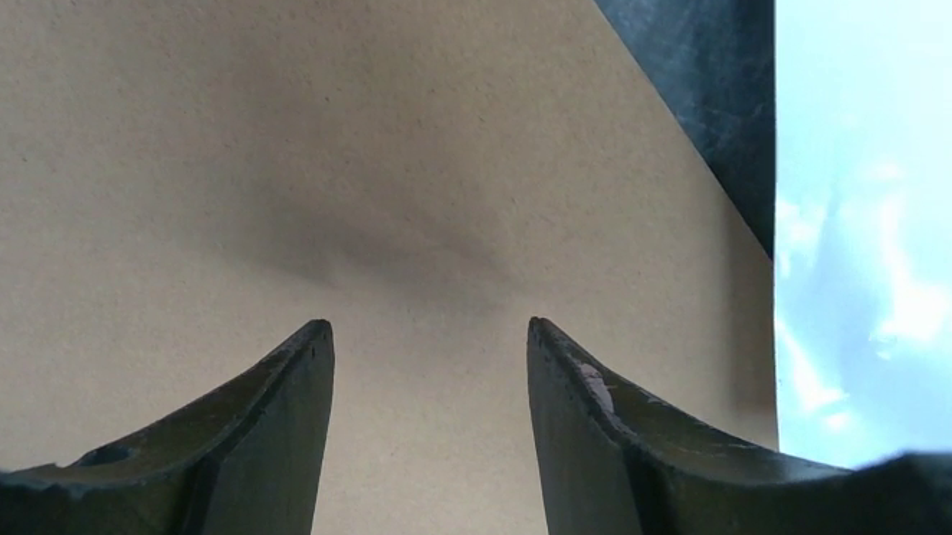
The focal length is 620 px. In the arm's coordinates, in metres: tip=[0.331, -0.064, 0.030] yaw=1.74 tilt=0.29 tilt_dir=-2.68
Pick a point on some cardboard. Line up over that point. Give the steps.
Cardboard: at (176, 122)
Where the gripper would land: (433, 282)
Error right in the picture: about -0.058 m
Error up in the picture: about 0.044 m
Picture right, in the arm's axes = (cos(yaw), sin(yaw)) = (cos(1.74), sin(1.74)) = (-0.168, 0.986)
Picture up, in the arm's axes = (-sin(yaw), cos(yaw)) = (-0.986, -0.168)
Move = error right * picture right + error up * picture up = -0.058 * (-0.168, 0.986) + 0.044 * (-0.986, -0.168) = (-0.034, -0.065) m
New position = tip + move = (0.331, -0.064) + (-0.034, -0.065) = (0.297, -0.129) m
Length of the move = sqrt((-0.034)^2 + (-0.065)^2) = 0.073 m
Already lined up (within 0.02 m)? 0.073 >= 0.02, so no
